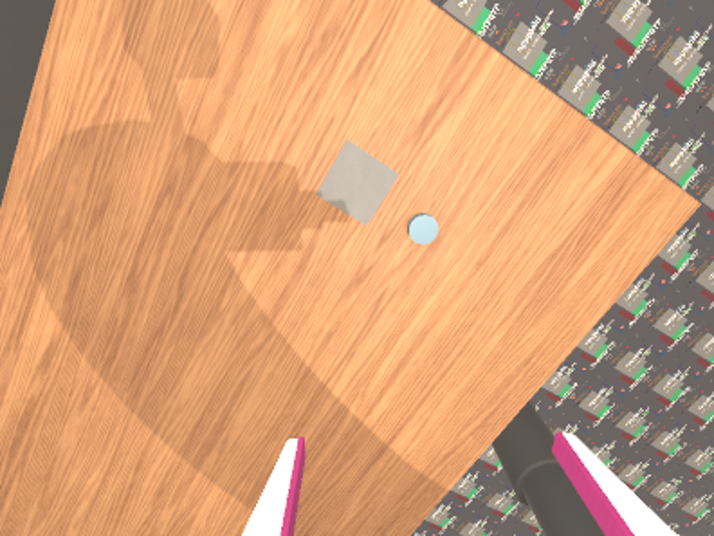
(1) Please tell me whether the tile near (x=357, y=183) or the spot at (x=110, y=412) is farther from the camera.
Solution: The spot at (x=110, y=412) sits farther back.
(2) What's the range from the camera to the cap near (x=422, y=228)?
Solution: Maybe 36.6 cm.
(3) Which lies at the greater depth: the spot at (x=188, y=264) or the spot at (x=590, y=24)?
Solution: Looks like the spot at (x=590, y=24).
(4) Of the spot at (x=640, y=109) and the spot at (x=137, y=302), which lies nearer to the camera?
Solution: The nearer one is the spot at (x=137, y=302).
